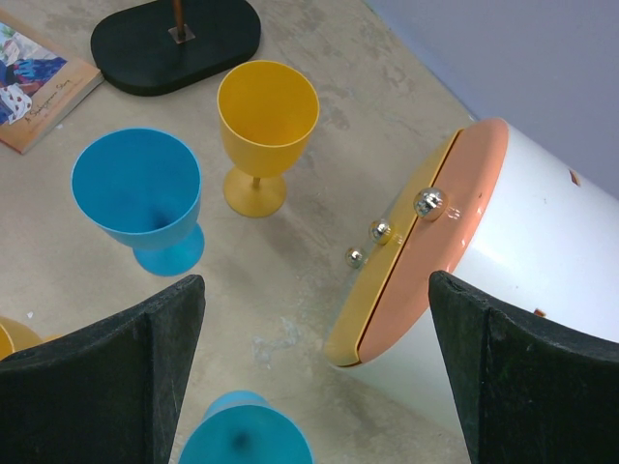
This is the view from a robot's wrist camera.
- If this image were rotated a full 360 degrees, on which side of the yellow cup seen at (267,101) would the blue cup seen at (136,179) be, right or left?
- Left
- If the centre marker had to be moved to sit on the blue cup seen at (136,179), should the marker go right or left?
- Left
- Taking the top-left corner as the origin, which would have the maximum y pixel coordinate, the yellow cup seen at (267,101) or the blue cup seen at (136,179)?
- The blue cup
